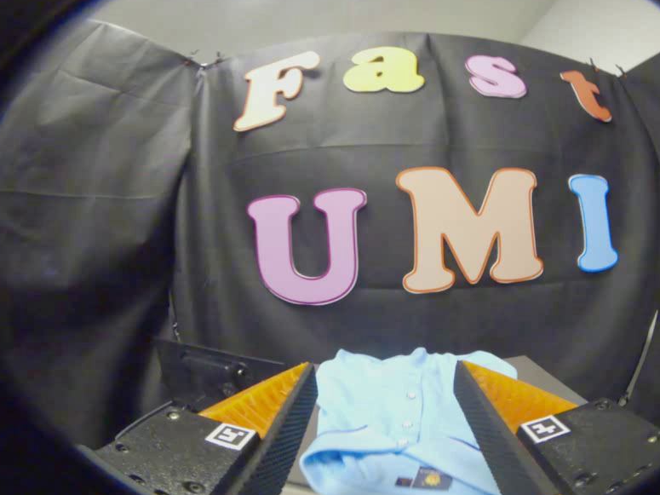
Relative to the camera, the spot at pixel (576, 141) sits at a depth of 18.4 inches.
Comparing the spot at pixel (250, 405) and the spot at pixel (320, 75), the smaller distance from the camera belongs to the spot at pixel (250, 405).
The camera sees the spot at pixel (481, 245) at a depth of 20.9 inches.
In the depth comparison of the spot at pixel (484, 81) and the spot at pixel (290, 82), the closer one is the spot at pixel (484, 81).
